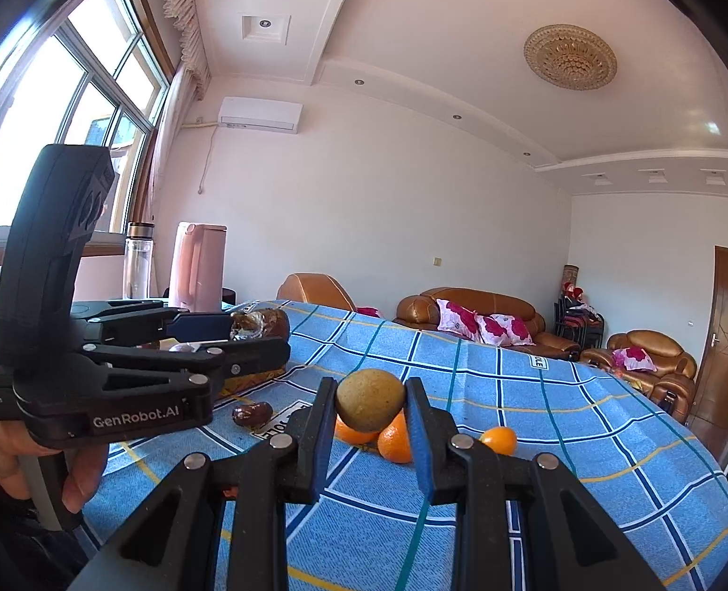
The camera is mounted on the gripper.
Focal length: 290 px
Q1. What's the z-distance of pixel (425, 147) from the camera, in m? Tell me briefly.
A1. Measured from the camera, pixel (425, 147) is 2.89 meters away.

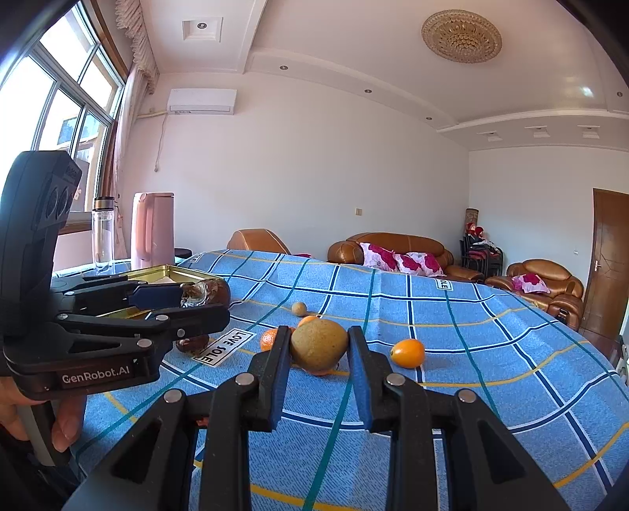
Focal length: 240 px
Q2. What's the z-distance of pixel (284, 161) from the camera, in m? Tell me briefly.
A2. Measured from the camera, pixel (284, 161) is 2.59 meters away.

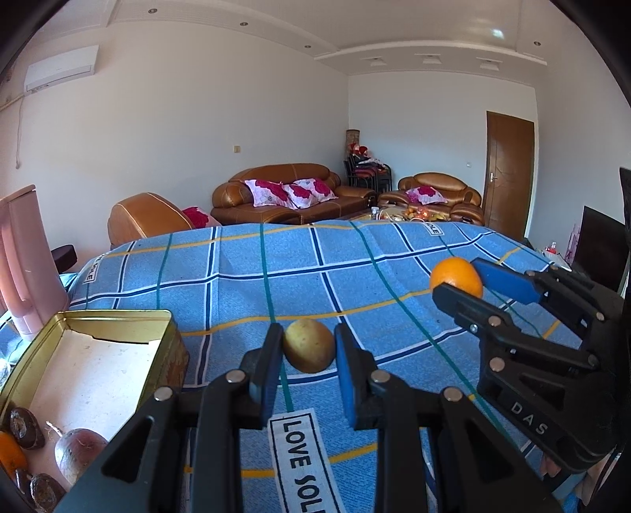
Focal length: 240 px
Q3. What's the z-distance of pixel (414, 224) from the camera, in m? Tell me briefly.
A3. Measured from the camera, pixel (414, 224) is 0.41 meters away.

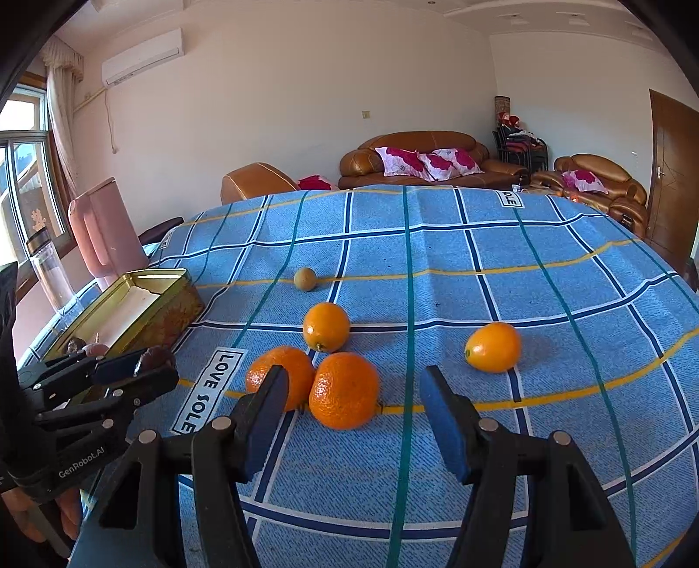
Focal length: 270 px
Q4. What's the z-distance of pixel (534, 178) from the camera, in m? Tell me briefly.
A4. Measured from the camera, pixel (534, 178) is 2.37 meters away.

